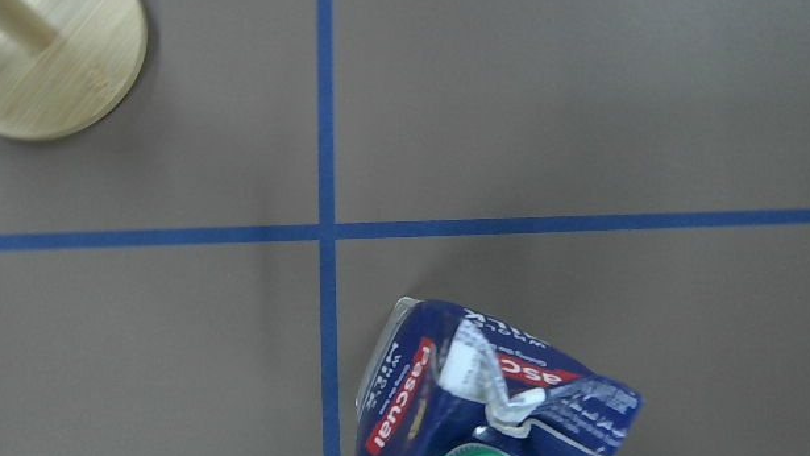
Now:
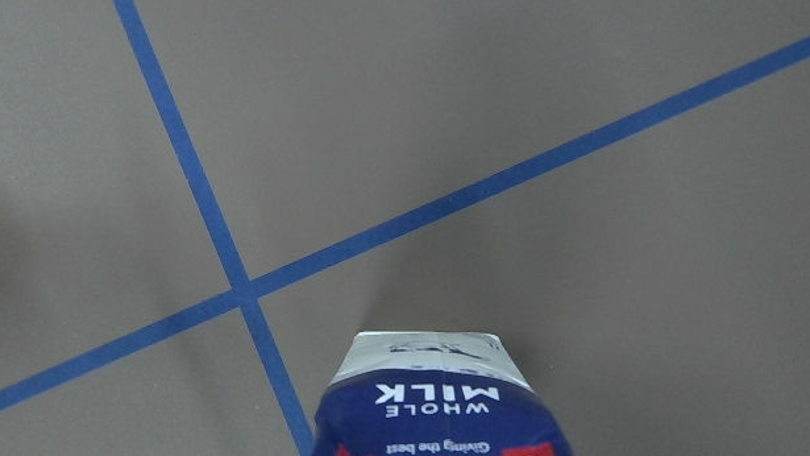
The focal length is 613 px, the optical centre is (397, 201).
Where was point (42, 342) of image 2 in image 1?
[152, 206]
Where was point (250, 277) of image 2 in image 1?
[337, 221]
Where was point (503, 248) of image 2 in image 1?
[539, 275]
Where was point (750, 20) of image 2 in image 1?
[781, 179]
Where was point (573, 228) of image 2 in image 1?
[597, 281]
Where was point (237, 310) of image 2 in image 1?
[316, 242]
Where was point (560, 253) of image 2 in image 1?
[580, 296]
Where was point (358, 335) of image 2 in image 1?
[404, 298]
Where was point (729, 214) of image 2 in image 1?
[716, 316]
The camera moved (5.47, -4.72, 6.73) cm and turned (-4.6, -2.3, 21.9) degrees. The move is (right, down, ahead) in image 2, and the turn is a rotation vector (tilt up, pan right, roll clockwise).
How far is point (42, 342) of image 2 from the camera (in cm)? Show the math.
Same point in image 1: (152, 206)
Lens distortion: small
Without the rotation = (152, 206) rotated by (4.6, 2.3, -21.9) degrees = (190, 243)
Parallax in x = 190 - 42 = 148 px
Pixels from centre = 190 - 397 = -207 px
Depth = (focal length * move right - pixels from centre * move ahead) / parallax = (613 * 5.47 - (-207) * 6.73) / 148 = (3353.11 - (-1393.11)) / 148 = 4746.22 / 148 = 32.1 cm
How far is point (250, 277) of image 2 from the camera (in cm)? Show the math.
Same point in image 1: (337, 221)
Lens distortion: small
Without the rotation = (337, 221) rotated by (4.6, 2.3, -21.9) degrees = (364, 189)
Parallax in x = 364 - 250 = 114 px
Pixels from centre = 364 - 397 = -33 px
Depth = (focal length * move right - pixels from centre * move ahead) / parallax = (613 * 5.47 - (-33) * 6.73) / 114 = (3353.11 - (-222.09)) / 114 = 3575.2 / 114 = 31.4 cm
